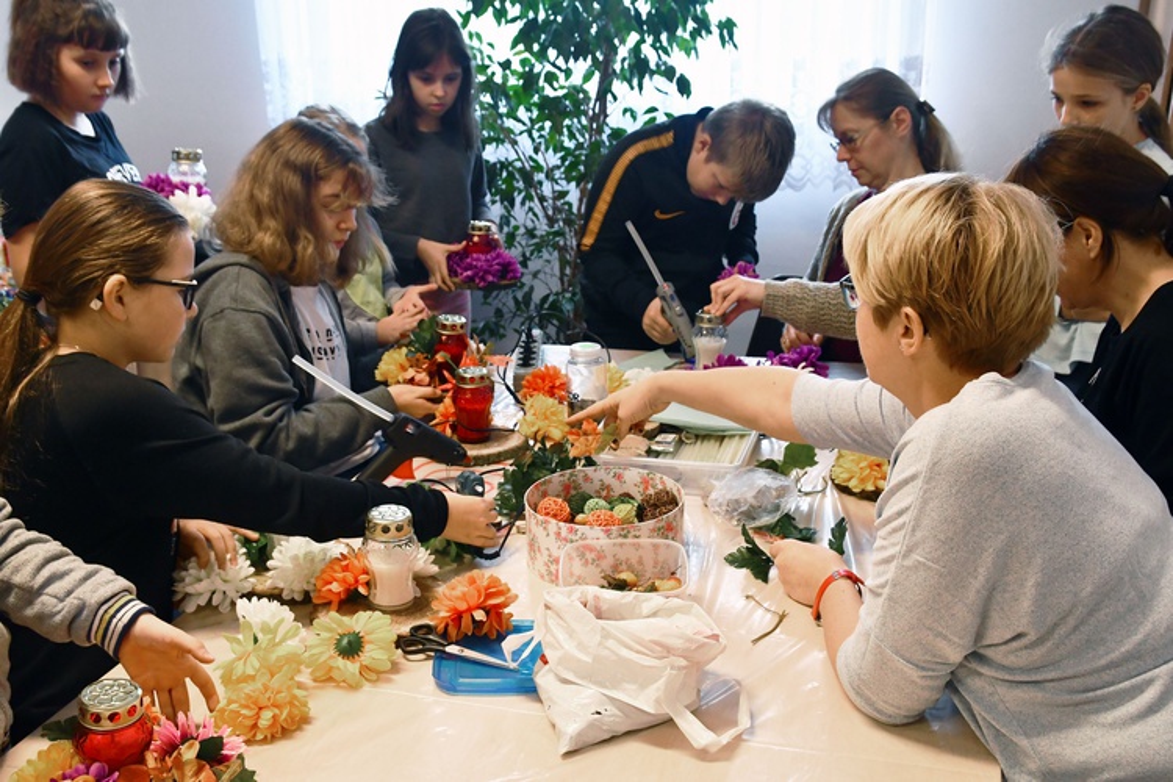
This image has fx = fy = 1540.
the floral patterned box near 604,488 maximum length: 0.8 ft.
object width the plastic bag near 626,665: 0.8 ft.
depth reading for the plastic bag near 626,665: 6.2 ft.
farther of the pair of scissors near 435,643 and the glue gun near 668,299: The glue gun.
